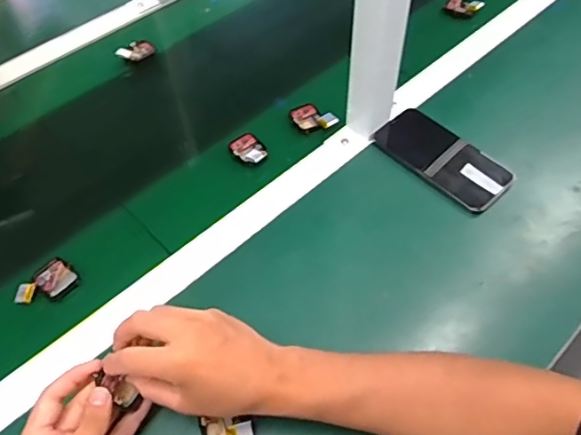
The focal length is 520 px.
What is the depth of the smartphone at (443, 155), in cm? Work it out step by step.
Edges: (387, 122), (499, 198)
Actual span parallel to the image plane ≈ 16.0 cm
Span in pixels = √((499 − 387)² + (198 − 122)²) = 135 px
Depth = focal length × actual span / span in pixels = 520 × 16.0 / 135 = 61.6 cm
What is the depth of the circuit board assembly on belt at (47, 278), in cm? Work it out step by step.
Edges: (16, 304), (69, 264)
Actual span parallel to the image plane ≈ 6.8 cm
Span in pixels = √((69 − 16)² + (304 − 264)²) = 66 px
Depth = focal length × actual span / span in pixels = 520 × 6.8 / 66 = 53.6 cm
